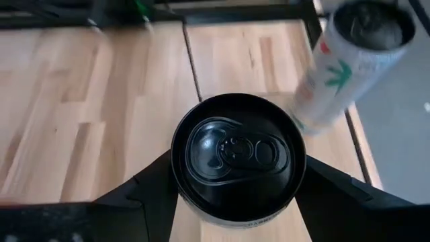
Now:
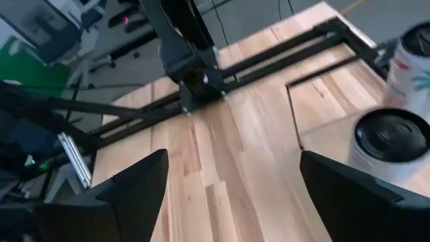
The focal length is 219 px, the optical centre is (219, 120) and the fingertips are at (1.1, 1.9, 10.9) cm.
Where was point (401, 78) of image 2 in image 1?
[318, 63]
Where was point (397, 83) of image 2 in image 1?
[312, 68]
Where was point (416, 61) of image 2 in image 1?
[339, 45]
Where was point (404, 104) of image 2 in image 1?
[309, 98]
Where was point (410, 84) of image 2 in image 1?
[323, 74]
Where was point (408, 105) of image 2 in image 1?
[312, 101]
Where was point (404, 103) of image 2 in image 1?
[310, 97]
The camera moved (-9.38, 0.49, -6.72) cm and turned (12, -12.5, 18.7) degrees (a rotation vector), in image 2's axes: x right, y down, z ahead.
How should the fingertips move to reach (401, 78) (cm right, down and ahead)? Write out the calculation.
Same point in image 1: (318, 63)
Lens distortion: small
With the camera's turn undone = (318, 63) rotated by (-12, 12.5, -18.7) degrees = (356, 67)
Disparity in x = 356 - 401 = -45 px
Pixels from centre = 356 - 219 = 137 px
Depth = (focal length * move right - pixels from centre * move ahead) / disparity = (219 * (-9.38) - 137 * (-6.72)) / (-45) = (-2054.22 - (-920.64)) / (-45) = -1133.58 / (-45) = 25.2 cm
Right of the camera ~ 21.2 cm
Down from the camera ~ -4.9 cm
Offset = (right, down, depth) - fingertips = (21.2, -4.9, 25.2) - (1.1, 1.9, 10.9) = (20.1, -6.8, 14.3) cm
Between the fingers? no
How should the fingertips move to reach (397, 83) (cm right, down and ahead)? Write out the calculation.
Same point in image 1: (312, 68)
Lens distortion: small
With the camera's turn undone = (312, 68) rotated by (-12, 12.5, -18.7) degrees = (352, 74)
Disparity in x = 352 - 397 = -45 px
Pixels from centre = 352 - 219 = 133 px
Depth = (focal length * move right - pixels from centre * move ahead) / disparity = (219 * (-9.38) - 133 * (-6.72)) / (-45) = (-2054.22 - (-893.76)) / (-45) = -1160.46 / (-45) = 25.8 cm
Right of the camera ~ 21.2 cm
Down from the camera ~ -4.5 cm
Offset = (right, down, depth) - fingertips = (21.2, -4.5, 25.8) - (1.1, 1.9, 10.9) = (20.1, -6.4, 14.9) cm
Between the fingers? no
